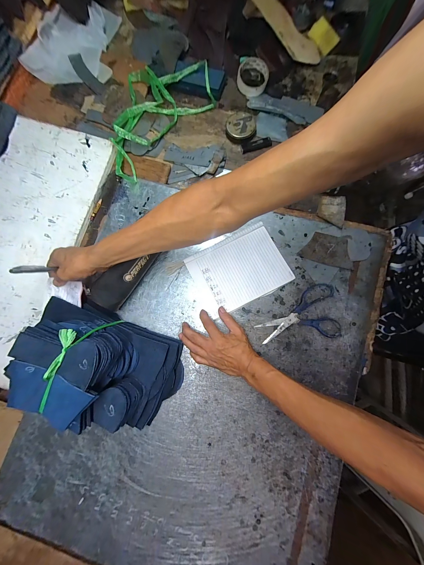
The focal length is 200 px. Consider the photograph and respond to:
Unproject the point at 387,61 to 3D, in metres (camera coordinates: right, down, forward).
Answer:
(0.130, -0.164, 0.145)

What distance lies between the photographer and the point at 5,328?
417 mm

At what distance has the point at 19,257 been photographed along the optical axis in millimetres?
438

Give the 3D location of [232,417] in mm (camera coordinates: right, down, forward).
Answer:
(40, 271, 393)

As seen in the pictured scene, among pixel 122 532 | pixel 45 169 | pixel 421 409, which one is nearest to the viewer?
pixel 122 532

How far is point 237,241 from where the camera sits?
1.440 feet

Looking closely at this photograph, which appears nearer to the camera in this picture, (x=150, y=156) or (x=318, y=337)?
(x=318, y=337)

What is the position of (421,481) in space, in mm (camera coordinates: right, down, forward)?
(198, 188, 185)

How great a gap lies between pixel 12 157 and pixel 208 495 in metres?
0.85

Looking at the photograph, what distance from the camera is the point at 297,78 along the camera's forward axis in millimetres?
571

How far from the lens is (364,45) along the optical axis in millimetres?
580

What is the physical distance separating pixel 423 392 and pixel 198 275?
1.66 m

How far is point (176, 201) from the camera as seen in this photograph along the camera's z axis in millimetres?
285

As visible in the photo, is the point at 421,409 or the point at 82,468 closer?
the point at 82,468

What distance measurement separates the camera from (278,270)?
426 mm

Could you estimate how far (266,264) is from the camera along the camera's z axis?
0.43 meters

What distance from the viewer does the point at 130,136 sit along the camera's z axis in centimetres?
49.5

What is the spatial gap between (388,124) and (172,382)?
44.9cm

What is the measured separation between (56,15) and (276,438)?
1.19m

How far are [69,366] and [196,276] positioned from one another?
268mm

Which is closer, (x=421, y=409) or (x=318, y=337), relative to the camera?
(x=318, y=337)

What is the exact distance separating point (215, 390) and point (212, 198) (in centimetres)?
36.2

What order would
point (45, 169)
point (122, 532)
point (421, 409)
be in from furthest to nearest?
point (421, 409) → point (45, 169) → point (122, 532)
